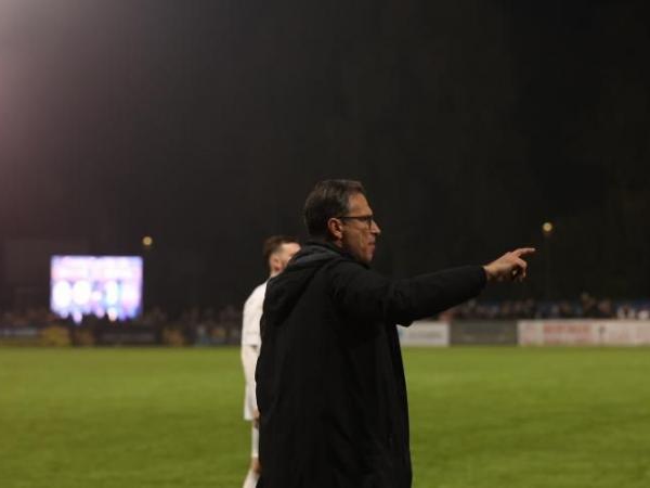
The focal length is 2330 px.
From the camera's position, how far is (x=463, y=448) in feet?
94.6

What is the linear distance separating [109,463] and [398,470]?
18477 millimetres

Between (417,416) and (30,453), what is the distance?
9901mm

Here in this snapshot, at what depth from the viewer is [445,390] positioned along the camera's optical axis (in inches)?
1885

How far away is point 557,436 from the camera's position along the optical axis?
3100 cm

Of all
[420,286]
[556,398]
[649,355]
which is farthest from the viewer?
[649,355]

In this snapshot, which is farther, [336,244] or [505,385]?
[505,385]

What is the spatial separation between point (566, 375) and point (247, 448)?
28.2m

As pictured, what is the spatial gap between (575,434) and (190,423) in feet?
22.8

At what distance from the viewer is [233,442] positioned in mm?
30604

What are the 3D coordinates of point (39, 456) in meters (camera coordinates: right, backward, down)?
(-3.47, -28.32, 2.57)

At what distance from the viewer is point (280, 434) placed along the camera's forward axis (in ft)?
29.3

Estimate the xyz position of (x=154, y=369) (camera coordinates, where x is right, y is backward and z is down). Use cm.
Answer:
(-489, -6678, 358)

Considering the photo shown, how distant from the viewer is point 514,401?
42.1m

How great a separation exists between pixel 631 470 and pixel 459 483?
235 cm

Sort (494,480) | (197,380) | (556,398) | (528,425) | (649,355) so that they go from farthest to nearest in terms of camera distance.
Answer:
(649,355) → (197,380) → (556,398) → (528,425) → (494,480)

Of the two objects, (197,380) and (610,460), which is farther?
(197,380)

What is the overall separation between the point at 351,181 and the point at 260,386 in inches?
35.5

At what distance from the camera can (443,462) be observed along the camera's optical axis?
26360mm

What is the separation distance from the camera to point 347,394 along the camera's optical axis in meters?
8.65

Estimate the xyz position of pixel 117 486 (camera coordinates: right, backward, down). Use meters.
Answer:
(-2.09, -23.52, 2.44)

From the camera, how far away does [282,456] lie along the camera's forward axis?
889 centimetres

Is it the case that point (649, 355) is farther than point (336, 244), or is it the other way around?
point (649, 355)
